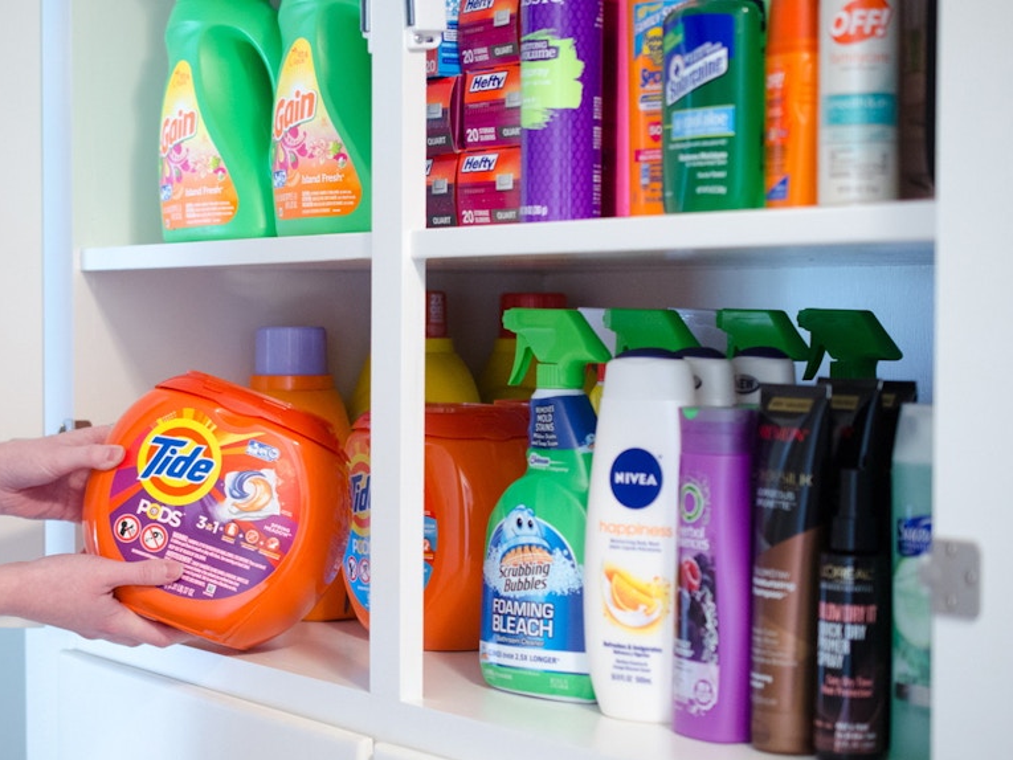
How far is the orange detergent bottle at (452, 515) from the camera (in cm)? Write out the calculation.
Opposite edges: (435, 403), (435, 651)
Physical span ≈ 27.1 cm
Span in the image = 651 - 403 = 248 px
Focal length ≈ 1250 px
Depth = focal length · physical span / span in the image = 1250 · 27.1 / 248 = 136.6 cm
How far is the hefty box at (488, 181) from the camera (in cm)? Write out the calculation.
Opposite edges: (487, 149), (487, 224)
Physical span ≈ 7.5 cm
Span in the image = 224 - 149 = 75 px
Depth = focal length · physical span / span in the image = 1250 · 7.5 / 75 = 125.0 cm
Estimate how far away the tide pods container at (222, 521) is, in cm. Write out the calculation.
Opposite edges: (215, 376), (217, 644)
Physical span ≈ 27.1 cm
Span in the image = √((217 - 215)² + (644 - 376)²) = 268 px
Depth = focal length · physical span / span in the image = 1250 · 27.1 / 268 = 126.4 cm
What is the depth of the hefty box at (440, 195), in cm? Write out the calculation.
Opposite edges: (442, 155), (442, 227)
Physical span ≈ 7.5 cm
Span in the image = 227 - 155 = 72 px
Depth = focal length · physical span / span in the image = 1250 · 7.5 / 72 = 130.2 cm
